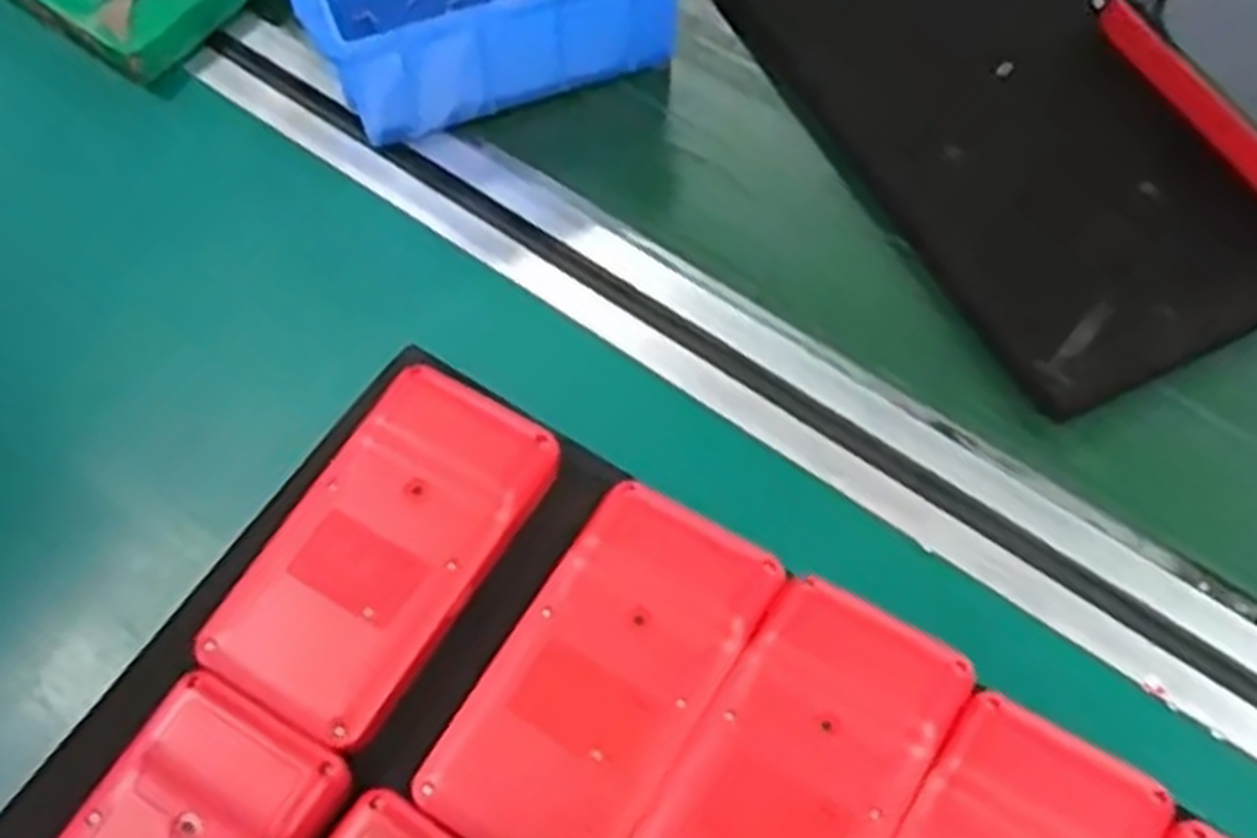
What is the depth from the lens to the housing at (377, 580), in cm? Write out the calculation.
Edges: (493, 398), (268, 710)
Real size across the view ≈ 12.3 cm
Size in pixels = √((493 - 268)² + (710 - 398)²) = 385 px
Focal length ≈ 1170 px
Depth = focal length × real size / size in pixels = 1170 × 12.3 / 385 = 37.4 cm
